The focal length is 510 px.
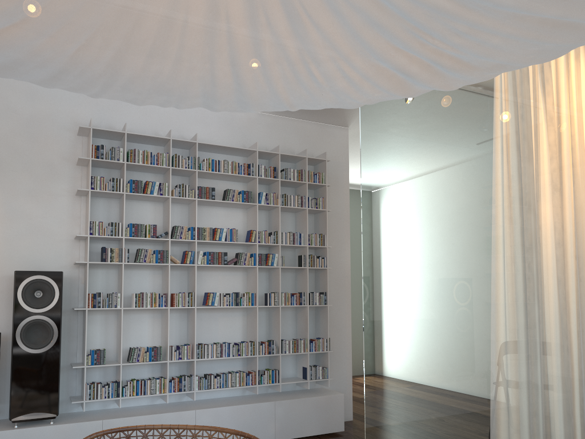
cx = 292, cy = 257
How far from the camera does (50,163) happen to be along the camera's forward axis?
370 centimetres

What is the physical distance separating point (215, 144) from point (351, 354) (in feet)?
7.47

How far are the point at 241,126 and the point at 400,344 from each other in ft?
9.84

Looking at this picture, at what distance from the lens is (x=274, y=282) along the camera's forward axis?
4.32m

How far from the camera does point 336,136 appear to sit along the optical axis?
486 centimetres

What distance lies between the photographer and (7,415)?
347cm

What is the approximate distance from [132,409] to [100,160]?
6.02ft

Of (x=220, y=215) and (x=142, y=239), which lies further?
(x=220, y=215)

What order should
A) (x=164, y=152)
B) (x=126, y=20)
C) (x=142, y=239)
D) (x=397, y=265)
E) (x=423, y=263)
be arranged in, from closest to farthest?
1. (x=126, y=20)
2. (x=423, y=263)
3. (x=397, y=265)
4. (x=142, y=239)
5. (x=164, y=152)

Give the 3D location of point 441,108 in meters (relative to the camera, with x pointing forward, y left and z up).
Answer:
(1.80, -0.53, 0.53)

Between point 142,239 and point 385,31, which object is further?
point 142,239

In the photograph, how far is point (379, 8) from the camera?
53 centimetres

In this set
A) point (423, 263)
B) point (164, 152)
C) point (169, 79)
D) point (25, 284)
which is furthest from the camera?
point (164, 152)

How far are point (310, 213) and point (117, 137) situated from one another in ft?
5.80

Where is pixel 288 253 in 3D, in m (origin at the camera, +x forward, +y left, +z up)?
(4.53, 0.03, 0.04)

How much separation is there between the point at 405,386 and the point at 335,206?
3031mm

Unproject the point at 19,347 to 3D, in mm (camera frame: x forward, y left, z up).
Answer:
(3246, 1753, -580)

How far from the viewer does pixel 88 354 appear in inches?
147

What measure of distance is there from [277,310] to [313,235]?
733 mm

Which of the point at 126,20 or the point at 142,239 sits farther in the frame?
the point at 142,239

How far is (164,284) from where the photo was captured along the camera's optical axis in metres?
3.94

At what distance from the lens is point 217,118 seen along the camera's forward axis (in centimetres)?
432

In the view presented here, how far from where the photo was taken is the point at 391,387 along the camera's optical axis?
2.00 m
